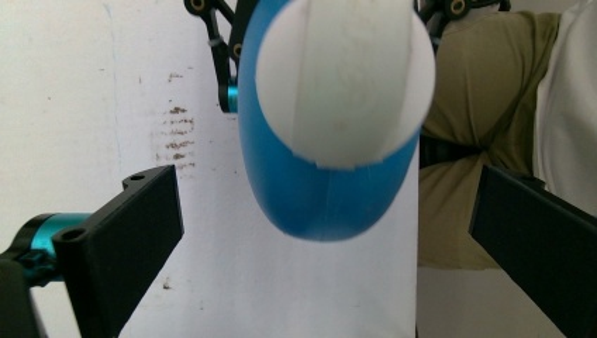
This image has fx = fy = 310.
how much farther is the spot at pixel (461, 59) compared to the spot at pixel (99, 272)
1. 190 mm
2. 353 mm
2
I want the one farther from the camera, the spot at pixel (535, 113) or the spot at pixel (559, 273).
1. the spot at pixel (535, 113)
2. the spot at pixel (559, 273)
1
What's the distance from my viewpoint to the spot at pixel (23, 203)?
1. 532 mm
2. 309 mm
2
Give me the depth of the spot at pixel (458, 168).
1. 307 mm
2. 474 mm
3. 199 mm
2
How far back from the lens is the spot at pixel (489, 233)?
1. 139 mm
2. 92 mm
2
